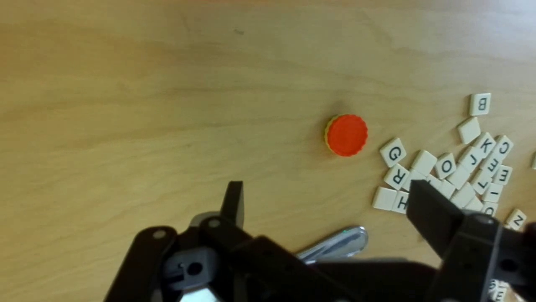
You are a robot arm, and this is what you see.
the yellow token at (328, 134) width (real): 3 centimetres
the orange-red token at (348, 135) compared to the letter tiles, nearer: the orange-red token
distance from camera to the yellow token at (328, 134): 23 centimetres
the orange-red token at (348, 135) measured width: 3 centimetres
